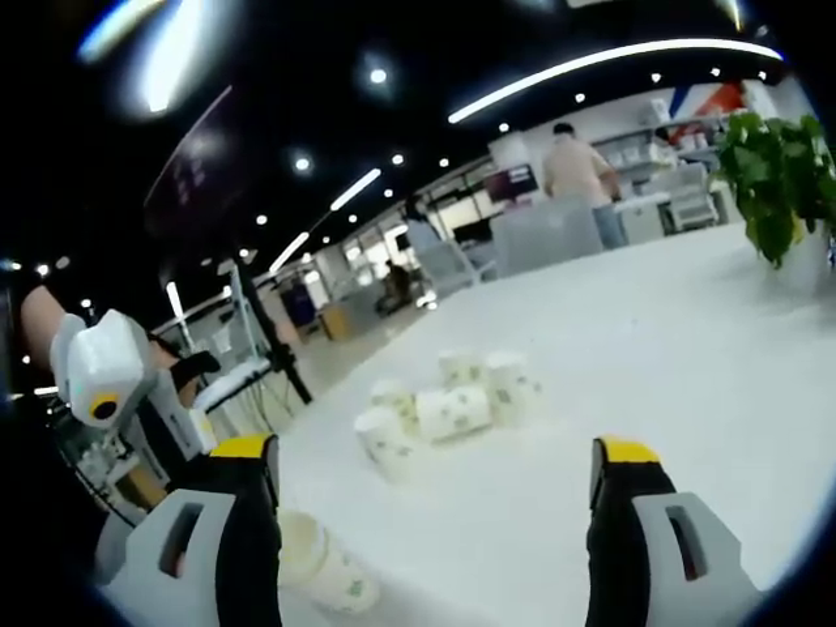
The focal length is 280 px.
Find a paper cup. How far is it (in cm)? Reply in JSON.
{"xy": [453, 412], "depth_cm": 30.6}
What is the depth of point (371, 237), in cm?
557.3
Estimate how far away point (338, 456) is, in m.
0.38
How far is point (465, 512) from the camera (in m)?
0.21
